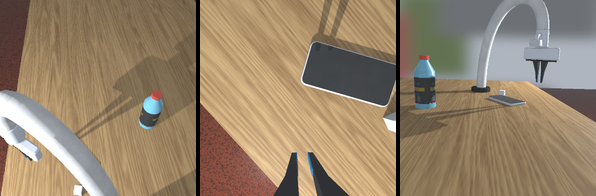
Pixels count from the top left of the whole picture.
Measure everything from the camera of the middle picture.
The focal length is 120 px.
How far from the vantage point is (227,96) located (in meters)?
0.198

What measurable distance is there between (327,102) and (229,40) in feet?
0.648

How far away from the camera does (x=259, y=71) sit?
0.650 ft

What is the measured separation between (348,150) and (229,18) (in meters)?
0.304

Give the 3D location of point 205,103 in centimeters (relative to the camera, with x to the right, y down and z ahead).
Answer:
(-16.1, 0.9, 19.6)

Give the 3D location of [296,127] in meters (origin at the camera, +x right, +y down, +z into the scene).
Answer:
(-0.004, 0.052, 0.206)

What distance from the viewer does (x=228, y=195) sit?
84.6 centimetres

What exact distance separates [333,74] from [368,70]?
2.27 inches

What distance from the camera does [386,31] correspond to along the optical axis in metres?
0.205

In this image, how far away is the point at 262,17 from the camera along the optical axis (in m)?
0.194

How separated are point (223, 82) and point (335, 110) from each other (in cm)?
19.9

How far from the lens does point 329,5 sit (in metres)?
0.198

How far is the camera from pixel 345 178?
21.5 cm

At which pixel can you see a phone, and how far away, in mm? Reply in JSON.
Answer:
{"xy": [349, 74], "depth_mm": 197}

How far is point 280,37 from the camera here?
19.7 cm
